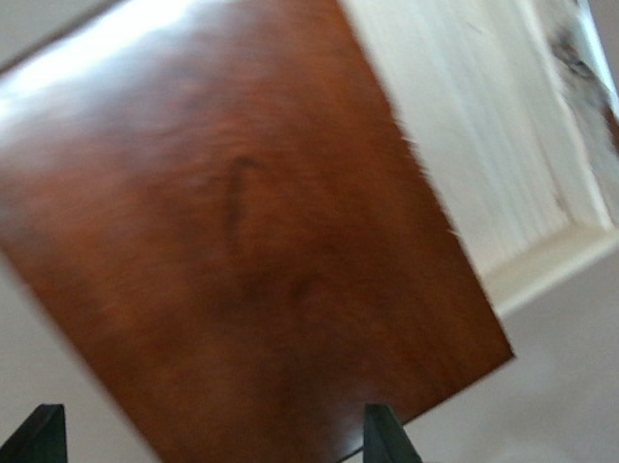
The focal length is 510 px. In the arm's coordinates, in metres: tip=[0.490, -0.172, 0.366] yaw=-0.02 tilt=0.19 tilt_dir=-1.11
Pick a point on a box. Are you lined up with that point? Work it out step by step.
Box: at (219, 245)
Spot straight below the gripper: (207, 258)
Offset right in the picture ≈ 0.008 m
Offset up in the picture ≈ 0.008 m
Picture right, in the arm's axes = (cos(yaw), sin(yaw)) = (cos(-0.02), sin(-0.02)) = (1.000, -0.020)
Picture up, in the arm's axes = (-sin(yaw), cos(yaw)) = (0.020, 1.000)
Move = offset right · picture right + offset up · picture up = 0.008 · (1.000, -0.020) + 0.008 · (0.020, 1.000) = (0.008, 0.008) m
New position = tip + move = (0.490, -0.172) + (0.008, 0.008) = (0.498, -0.164) m
Length of the move = √(0.008² + 0.008²) = 0.011 m
Lined up (within 0.02 m)? 0.011 < 0.02, so yes
